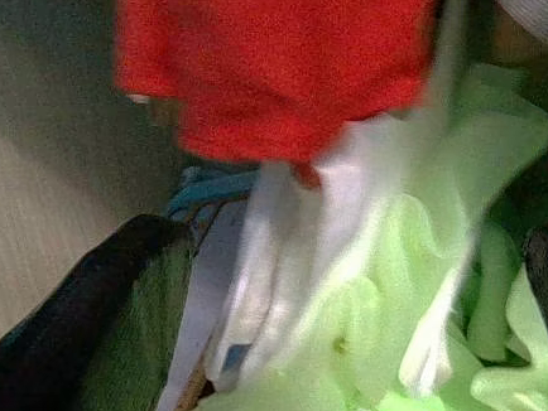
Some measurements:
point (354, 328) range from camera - 0.23 m
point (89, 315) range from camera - 0.07 m
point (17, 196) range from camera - 0.52 m
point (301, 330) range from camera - 0.23 m
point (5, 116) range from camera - 0.49 m
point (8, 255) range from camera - 0.53 m
